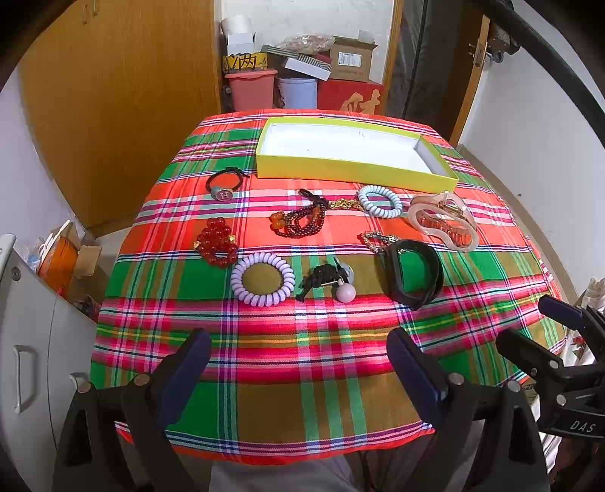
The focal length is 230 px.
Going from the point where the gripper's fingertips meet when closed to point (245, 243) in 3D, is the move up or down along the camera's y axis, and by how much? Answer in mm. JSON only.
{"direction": "up", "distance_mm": 54}

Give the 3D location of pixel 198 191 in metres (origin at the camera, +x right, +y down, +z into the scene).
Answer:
(-0.126, -0.090, 0.259)

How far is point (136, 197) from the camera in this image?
77.6 cm

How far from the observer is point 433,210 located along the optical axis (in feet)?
0.698

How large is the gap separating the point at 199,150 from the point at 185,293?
10.72 inches

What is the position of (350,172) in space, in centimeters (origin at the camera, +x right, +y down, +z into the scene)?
(6.1, -11.4, 26.7)

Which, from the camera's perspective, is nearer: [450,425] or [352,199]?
[450,425]

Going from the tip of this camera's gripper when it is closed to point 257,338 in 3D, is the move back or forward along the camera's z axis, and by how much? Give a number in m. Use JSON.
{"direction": "forward", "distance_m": 0.033}

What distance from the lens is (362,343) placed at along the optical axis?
163mm

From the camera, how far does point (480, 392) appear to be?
0.053 metres

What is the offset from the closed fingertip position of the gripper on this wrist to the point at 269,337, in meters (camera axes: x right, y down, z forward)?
(-0.023, 0.019, 0.033)

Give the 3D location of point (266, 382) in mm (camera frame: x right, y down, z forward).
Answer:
(-23, 81, 143)

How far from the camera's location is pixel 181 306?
0.173m

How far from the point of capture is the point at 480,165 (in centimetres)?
142.2

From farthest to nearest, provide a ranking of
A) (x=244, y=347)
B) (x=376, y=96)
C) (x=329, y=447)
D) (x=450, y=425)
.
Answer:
(x=376, y=96)
(x=244, y=347)
(x=329, y=447)
(x=450, y=425)

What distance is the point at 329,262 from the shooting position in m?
0.206

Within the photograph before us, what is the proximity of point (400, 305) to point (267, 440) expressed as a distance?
0.147 metres

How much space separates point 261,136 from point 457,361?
1.145 ft

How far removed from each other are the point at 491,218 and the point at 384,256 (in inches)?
9.30

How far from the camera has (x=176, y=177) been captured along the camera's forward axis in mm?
278

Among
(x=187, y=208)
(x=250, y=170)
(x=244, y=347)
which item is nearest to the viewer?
(x=244, y=347)

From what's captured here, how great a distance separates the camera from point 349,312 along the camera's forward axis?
17.8cm

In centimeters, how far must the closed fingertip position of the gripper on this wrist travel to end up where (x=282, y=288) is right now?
5.3

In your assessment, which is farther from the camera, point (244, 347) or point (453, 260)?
point (453, 260)

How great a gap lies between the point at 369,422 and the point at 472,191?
15.05 inches

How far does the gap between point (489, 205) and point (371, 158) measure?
0.218 m
